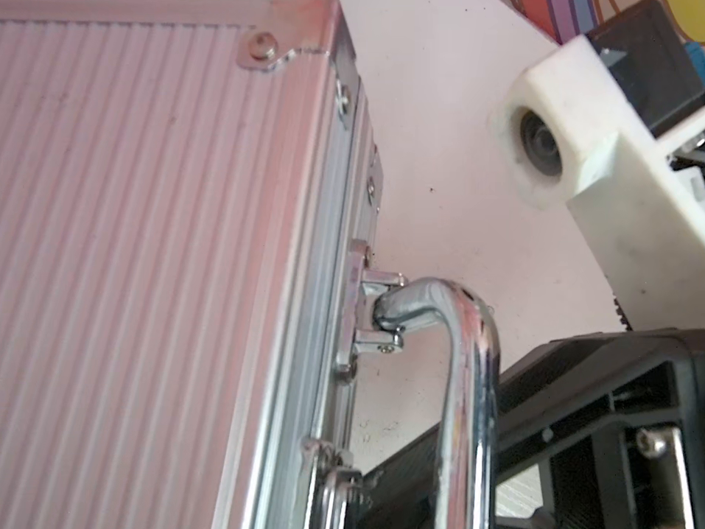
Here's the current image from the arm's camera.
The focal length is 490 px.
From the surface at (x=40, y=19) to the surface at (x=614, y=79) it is 127 mm.
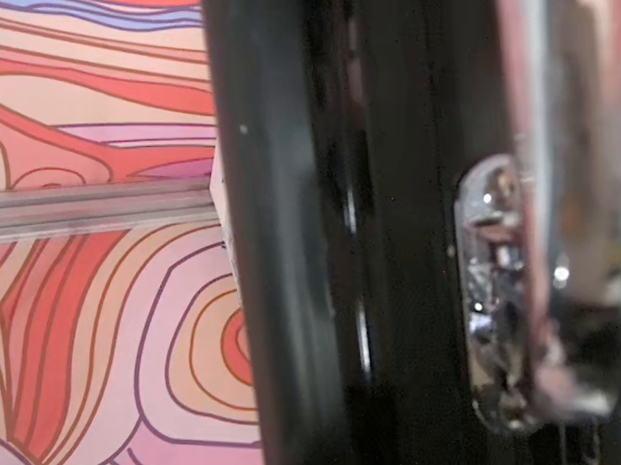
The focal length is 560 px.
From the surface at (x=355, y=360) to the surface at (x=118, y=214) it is 641 mm.
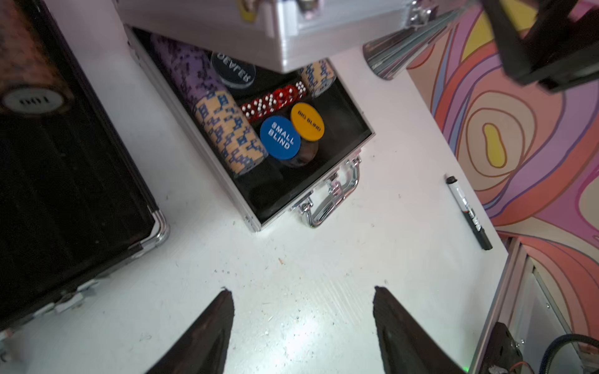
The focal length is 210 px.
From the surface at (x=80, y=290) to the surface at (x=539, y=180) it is 659 mm.
